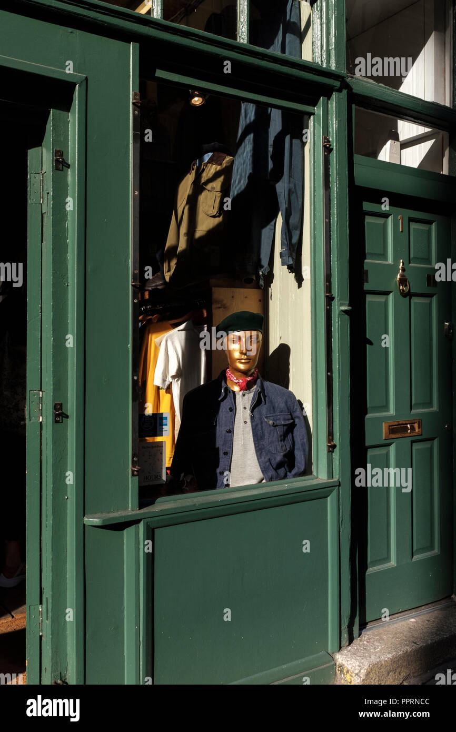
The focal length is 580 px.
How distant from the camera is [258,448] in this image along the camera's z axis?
3258mm

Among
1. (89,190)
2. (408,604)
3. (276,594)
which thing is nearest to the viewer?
(89,190)

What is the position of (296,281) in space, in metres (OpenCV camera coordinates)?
(0.42, -0.52, 3.58)

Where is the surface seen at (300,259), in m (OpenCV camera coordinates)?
(0.44, -0.65, 3.52)

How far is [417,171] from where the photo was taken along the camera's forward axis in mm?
3807

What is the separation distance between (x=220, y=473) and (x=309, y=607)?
868mm

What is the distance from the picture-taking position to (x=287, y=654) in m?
3.04

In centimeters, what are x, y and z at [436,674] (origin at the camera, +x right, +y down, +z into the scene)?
(121, 179, 336)

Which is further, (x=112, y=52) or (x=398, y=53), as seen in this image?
(x=398, y=53)

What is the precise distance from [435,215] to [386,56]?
3.85 ft

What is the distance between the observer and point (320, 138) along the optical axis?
3.27 meters

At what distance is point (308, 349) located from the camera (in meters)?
3.42

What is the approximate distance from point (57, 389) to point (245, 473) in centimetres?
118

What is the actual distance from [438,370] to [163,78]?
2559 mm

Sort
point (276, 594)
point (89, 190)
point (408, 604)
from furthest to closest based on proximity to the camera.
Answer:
point (408, 604), point (276, 594), point (89, 190)

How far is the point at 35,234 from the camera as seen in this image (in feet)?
8.48

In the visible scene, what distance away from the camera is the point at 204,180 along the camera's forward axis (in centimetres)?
368

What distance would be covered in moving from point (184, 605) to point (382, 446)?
5.37ft

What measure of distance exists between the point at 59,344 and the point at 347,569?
2.01 meters

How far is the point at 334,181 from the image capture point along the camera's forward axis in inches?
130

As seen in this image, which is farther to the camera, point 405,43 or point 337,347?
point 405,43

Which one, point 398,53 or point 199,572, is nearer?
point 199,572

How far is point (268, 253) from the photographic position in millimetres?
3736
